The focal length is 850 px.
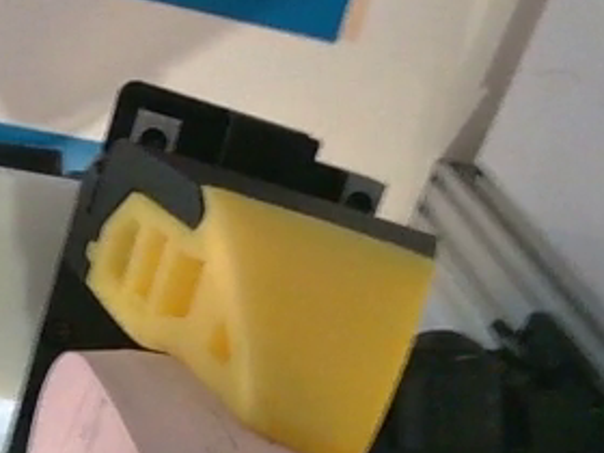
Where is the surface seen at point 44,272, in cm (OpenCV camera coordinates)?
(-5.6, 1.0, 17.8)

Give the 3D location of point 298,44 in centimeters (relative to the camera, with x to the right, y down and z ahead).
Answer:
(-0.4, -14.6, 68.7)

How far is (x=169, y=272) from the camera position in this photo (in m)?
0.117

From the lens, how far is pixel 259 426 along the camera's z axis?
0.095 metres

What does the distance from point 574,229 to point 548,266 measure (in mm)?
34

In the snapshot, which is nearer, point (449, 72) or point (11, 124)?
point (11, 124)

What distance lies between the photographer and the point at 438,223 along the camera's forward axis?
0.745m

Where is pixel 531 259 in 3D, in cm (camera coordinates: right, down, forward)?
(15.9, 2.3, 61.4)

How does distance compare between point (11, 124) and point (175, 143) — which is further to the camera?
point (11, 124)

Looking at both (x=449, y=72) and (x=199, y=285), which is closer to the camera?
(x=199, y=285)

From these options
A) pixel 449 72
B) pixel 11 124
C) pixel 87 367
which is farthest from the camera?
pixel 449 72

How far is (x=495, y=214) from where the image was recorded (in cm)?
66.9

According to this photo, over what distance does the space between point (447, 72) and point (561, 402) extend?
1.084 feet

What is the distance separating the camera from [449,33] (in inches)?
28.03

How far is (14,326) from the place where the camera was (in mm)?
178

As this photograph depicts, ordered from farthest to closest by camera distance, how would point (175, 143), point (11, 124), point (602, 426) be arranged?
1. point (11, 124)
2. point (602, 426)
3. point (175, 143)

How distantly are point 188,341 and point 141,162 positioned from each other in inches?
1.43

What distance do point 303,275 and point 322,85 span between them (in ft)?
2.030

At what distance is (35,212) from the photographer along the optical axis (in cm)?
17.6

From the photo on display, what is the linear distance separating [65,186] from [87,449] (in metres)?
0.096

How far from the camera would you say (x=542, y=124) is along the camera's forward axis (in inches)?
24.90

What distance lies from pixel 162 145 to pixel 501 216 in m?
0.524

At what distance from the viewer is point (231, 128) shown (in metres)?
0.172
